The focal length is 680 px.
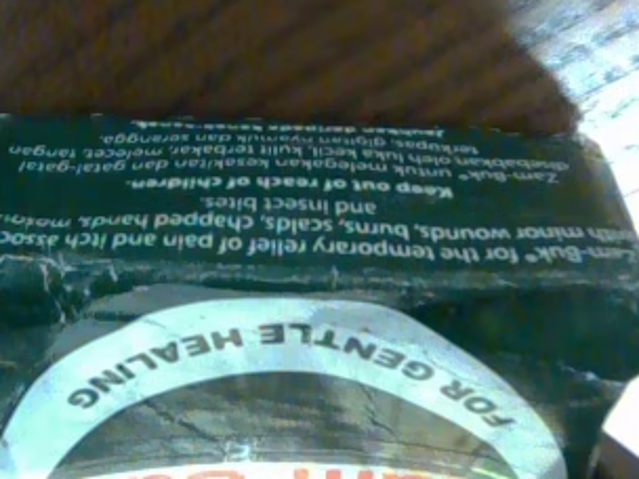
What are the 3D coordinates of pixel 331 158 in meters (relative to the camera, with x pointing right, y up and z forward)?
(0.001, 0.008, 0.065)

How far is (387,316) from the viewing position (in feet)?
0.176

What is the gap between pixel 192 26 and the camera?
0.211 feet

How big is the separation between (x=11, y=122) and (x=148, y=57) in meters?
0.015

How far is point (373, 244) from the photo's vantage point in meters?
0.056

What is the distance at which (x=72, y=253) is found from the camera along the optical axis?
0.053 meters

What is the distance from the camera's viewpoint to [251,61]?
0.220 ft

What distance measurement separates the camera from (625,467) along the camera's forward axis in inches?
2.74

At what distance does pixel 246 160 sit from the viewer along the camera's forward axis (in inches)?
2.51

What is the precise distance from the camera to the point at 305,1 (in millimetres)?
64

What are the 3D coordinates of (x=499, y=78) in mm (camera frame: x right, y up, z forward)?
(18, 16, 70)

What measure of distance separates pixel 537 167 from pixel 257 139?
0.088ft

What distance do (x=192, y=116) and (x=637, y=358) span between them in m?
0.047

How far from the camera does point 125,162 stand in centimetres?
6.2

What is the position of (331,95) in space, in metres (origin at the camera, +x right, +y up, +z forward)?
(0.001, 0.015, 0.070)

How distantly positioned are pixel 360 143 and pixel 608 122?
0.027m
